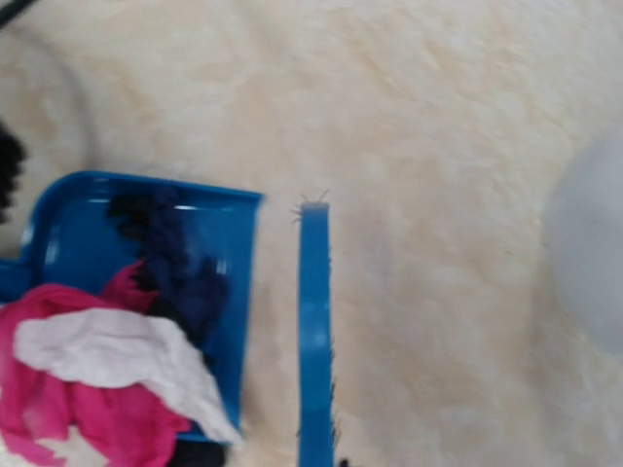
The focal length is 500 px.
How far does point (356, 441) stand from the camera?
254 millimetres

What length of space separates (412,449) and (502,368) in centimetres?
7.7

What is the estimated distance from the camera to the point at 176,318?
220mm

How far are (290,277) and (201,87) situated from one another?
11.9 centimetres

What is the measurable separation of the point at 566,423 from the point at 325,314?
26.3 cm

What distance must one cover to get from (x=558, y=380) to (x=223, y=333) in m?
0.22

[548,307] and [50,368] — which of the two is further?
[548,307]

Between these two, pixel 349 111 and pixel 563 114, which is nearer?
pixel 349 111

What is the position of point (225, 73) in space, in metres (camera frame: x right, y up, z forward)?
(-0.047, 0.093, 0.278)

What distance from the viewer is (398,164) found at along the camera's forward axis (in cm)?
29.6

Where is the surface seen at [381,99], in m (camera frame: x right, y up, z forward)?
(0.046, 0.084, 0.302)

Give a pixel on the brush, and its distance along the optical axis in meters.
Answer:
(314, 320), 0.117 meters

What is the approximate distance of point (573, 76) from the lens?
35.7 centimetres

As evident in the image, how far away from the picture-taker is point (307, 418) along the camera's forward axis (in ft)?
0.37

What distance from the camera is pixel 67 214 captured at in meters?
0.23

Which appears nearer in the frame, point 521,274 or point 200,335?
point 200,335

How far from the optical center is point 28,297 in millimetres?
179

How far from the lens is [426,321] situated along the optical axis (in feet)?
0.92
